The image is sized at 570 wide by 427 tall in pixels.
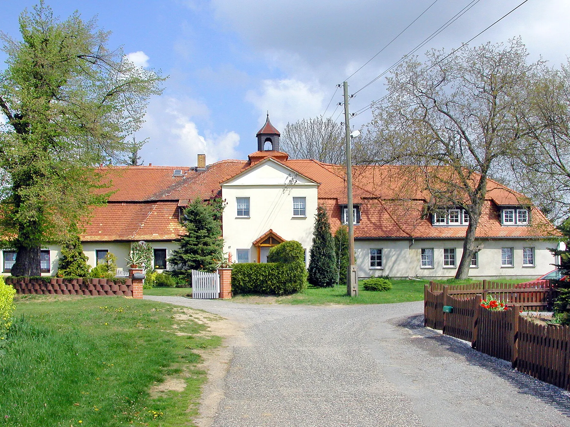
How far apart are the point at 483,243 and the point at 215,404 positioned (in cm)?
2943

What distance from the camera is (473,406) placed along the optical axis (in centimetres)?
781

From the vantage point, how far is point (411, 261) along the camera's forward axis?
3441cm

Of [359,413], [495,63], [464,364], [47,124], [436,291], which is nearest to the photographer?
[359,413]

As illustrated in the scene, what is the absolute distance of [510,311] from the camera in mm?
10583

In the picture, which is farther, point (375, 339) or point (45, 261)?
point (45, 261)

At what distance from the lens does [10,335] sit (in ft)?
32.2

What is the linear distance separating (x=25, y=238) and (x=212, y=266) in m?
9.85

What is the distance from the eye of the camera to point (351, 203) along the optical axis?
23.7 metres

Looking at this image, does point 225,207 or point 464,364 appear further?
point 225,207

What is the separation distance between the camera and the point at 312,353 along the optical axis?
11820 mm

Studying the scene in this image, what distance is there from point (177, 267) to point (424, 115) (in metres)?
16.8

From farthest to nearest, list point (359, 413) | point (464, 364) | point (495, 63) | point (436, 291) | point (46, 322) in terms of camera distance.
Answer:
point (495, 63) → point (436, 291) → point (46, 322) → point (464, 364) → point (359, 413)

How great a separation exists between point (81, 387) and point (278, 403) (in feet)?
9.55

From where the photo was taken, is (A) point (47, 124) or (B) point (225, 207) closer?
(A) point (47, 124)

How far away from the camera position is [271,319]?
1770 centimetres

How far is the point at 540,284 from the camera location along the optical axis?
19.2m

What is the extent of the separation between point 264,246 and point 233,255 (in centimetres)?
199

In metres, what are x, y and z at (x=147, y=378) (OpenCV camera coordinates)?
(-2.25, 2.70, 8.61)

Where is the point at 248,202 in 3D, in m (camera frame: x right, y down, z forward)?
(-2.27, -0.70, 32.98)

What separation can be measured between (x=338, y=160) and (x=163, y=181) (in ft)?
77.2

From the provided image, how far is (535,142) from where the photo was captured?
29.0 m

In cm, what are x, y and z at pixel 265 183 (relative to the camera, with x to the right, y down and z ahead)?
(-119, -183, 3268)
